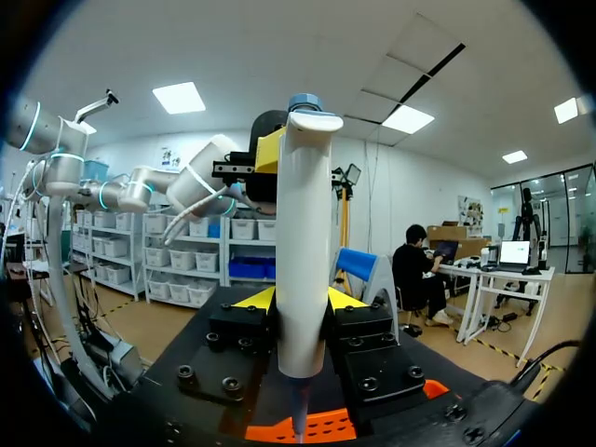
additional distance the spot at column 195, row 123 beyond the spot at column 399, row 299	0.8 meters
the spot at column 352, row 170 camera range	2.1 meters
real distance the spot at column 189, row 69 to the spot at column 196, row 341	2.3 meters
camera depth of the spot at column 265, row 223	2.2 meters
camera-to-spot at column 172, row 108 distance	1.9 meters
the spot at column 189, row 69 z-depth	1.3 meters
